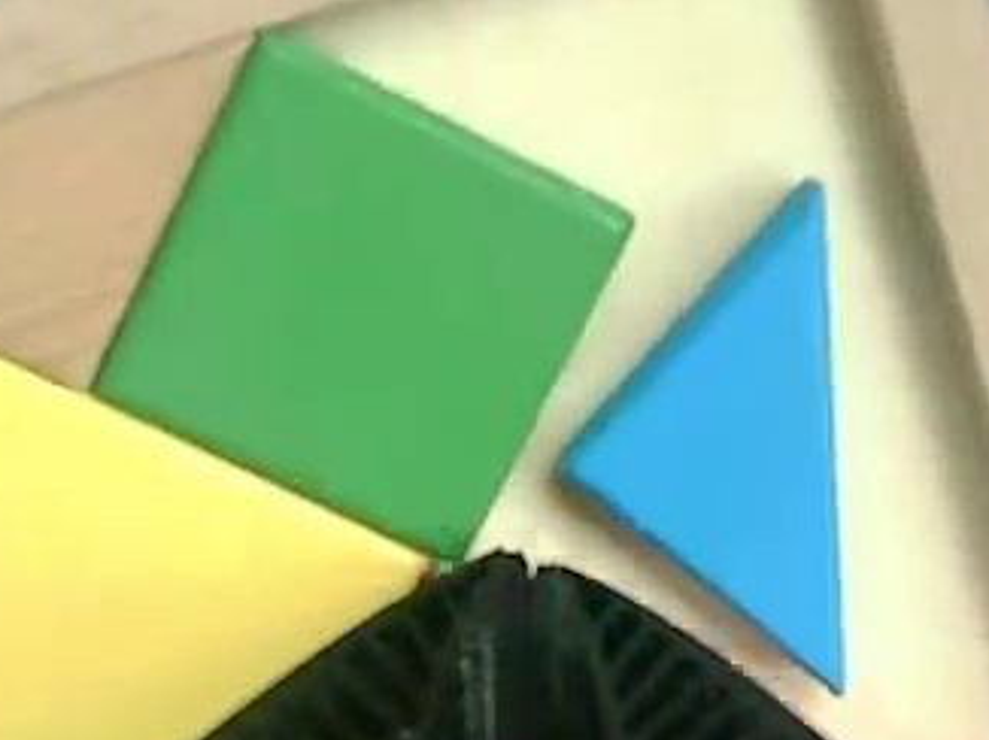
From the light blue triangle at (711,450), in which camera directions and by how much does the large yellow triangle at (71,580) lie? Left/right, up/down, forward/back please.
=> Left by 56 millimeters, then down by 11 millimeters, then back by 2 millimeters
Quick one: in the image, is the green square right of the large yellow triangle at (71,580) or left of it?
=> Right
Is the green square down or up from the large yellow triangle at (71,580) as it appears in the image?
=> Up
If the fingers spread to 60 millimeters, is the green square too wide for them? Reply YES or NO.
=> NO
